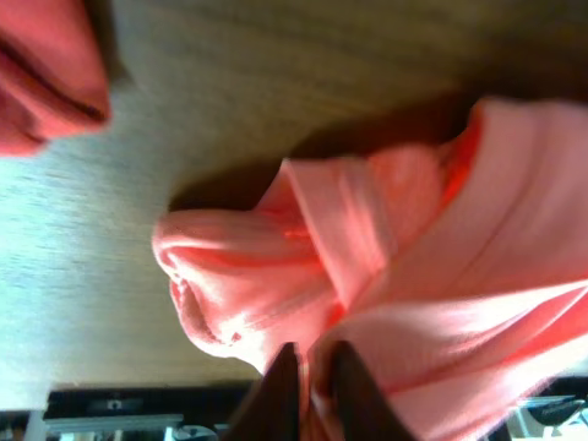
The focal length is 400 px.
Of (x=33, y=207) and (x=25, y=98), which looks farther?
(x=33, y=207)

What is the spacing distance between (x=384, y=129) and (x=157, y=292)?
133mm

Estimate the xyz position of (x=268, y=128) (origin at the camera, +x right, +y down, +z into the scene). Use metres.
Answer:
(-0.007, -0.026, 0.114)

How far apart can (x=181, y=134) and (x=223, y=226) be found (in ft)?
0.12

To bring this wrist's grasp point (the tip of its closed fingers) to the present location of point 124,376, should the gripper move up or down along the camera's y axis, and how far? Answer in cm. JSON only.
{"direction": "down", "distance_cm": 8.1}

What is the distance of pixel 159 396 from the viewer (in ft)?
1.10

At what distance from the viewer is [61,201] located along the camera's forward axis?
13.5 centimetres

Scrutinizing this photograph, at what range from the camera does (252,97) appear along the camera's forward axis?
10.5cm

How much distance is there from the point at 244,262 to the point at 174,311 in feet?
0.30

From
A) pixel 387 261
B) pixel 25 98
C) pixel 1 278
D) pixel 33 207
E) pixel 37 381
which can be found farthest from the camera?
pixel 37 381

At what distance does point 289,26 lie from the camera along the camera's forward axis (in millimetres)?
90

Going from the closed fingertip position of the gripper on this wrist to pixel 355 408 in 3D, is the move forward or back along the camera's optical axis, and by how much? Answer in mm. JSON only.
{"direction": "back", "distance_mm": 32}

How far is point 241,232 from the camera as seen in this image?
136 millimetres

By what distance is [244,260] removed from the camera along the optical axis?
137mm

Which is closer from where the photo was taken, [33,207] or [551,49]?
[551,49]

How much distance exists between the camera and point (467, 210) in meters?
0.11

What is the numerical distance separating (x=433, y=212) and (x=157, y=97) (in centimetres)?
8.2

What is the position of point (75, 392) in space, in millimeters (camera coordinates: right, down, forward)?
(-171, 135, 321)

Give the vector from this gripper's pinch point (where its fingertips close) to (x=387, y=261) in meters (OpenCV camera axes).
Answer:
(0.022, -0.022, 0.019)

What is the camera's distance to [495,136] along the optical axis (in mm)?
108

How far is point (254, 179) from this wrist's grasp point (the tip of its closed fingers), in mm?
63

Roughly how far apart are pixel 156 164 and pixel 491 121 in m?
0.10

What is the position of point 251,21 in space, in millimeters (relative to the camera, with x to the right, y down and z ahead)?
(-9, -44, 89)

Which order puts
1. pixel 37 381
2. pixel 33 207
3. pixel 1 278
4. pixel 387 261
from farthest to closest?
pixel 37 381 > pixel 1 278 > pixel 33 207 > pixel 387 261

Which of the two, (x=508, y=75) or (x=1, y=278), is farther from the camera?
(x=1, y=278)

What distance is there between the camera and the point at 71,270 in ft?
0.56

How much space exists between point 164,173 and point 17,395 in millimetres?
294
